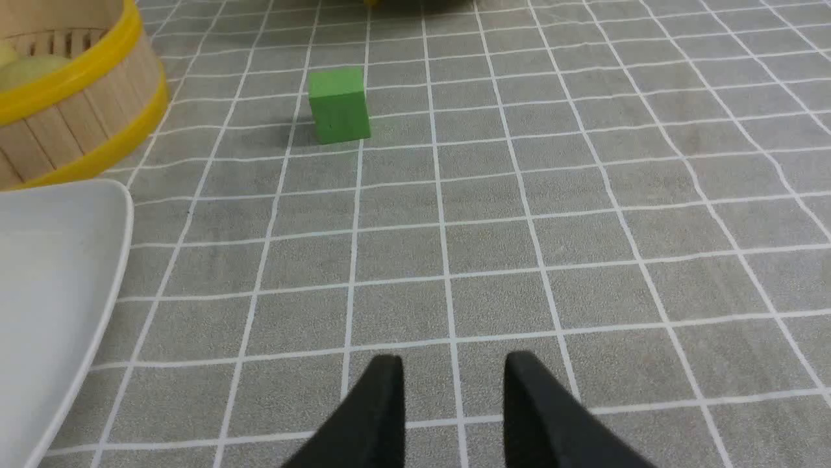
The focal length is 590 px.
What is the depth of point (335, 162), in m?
0.380
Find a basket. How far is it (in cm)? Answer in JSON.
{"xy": [64, 123], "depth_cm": 35.9}
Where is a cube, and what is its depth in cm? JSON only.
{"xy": [337, 103], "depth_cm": 37.9}
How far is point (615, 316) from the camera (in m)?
0.274
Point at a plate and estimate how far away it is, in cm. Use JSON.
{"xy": [52, 293], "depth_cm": 29.9}
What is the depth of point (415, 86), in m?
0.448
